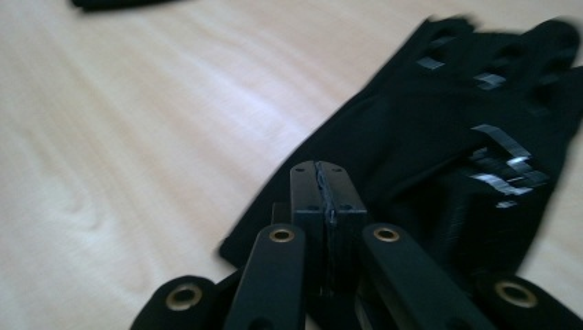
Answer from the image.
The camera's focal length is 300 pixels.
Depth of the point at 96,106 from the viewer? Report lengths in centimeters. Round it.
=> Its depth is about 16 cm.
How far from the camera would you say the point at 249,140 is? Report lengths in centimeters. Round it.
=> About 15 cm.
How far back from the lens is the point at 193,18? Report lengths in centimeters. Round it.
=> 19 cm.
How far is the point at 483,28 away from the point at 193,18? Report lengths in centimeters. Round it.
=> Around 19 cm, point to point.
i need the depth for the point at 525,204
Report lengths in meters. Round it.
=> 0.12 m.
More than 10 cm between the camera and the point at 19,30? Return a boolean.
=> true
